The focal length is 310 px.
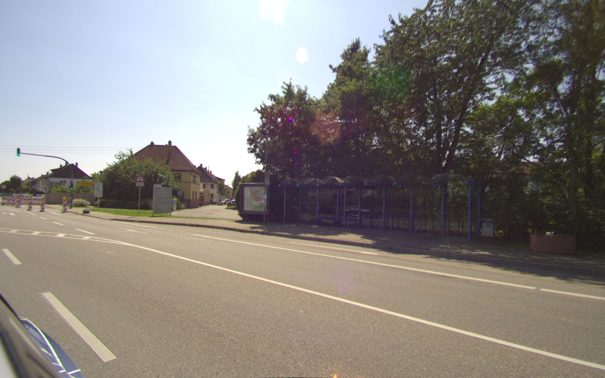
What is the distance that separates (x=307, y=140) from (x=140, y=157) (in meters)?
46.4

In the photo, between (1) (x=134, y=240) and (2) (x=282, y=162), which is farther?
(2) (x=282, y=162)

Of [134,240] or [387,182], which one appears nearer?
[134,240]

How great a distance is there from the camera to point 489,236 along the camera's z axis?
14513 mm

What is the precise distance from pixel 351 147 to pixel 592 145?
34.2 ft

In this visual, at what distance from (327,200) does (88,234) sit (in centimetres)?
1332

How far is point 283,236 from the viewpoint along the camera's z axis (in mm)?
14682

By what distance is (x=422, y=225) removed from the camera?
15555mm

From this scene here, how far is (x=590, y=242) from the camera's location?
1063cm

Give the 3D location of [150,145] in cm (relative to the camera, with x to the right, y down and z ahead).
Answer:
(-2914, -822, 6204)

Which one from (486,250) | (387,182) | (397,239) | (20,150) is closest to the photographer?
(486,250)

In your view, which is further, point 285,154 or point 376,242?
point 285,154

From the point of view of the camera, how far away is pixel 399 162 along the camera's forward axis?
1739 cm

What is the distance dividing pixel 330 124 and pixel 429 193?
765cm

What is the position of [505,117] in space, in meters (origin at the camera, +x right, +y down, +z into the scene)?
(8.06, -2.66, 12.17)

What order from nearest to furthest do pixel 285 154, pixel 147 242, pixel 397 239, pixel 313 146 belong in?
1. pixel 147 242
2. pixel 397 239
3. pixel 285 154
4. pixel 313 146

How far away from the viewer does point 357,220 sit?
53.0 ft

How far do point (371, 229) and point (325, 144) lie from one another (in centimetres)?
797

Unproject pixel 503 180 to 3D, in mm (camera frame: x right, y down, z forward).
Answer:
(9669, -353, 14755)

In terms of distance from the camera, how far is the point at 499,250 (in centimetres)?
1032

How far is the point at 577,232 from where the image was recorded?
11.0 m

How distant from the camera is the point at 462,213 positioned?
49.4 ft

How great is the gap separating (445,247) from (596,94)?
8.04 meters
